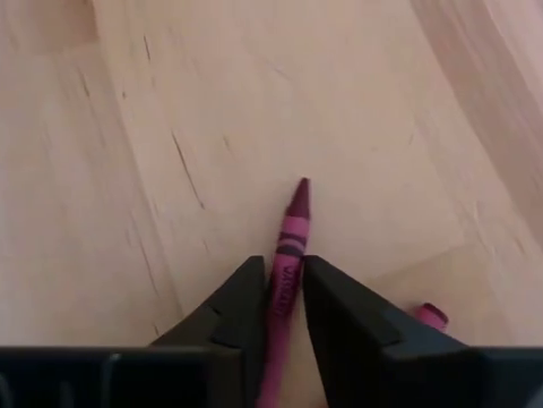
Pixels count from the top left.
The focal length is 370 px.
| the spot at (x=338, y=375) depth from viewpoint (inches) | 3.0 |
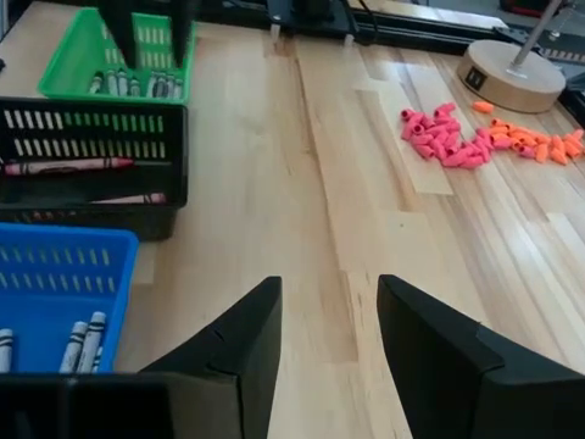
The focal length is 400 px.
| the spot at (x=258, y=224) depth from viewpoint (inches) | 12.7 |
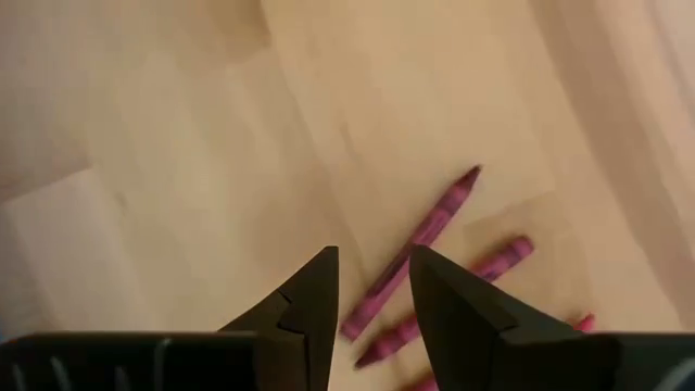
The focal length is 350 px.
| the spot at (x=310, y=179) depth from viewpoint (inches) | 6.0 |
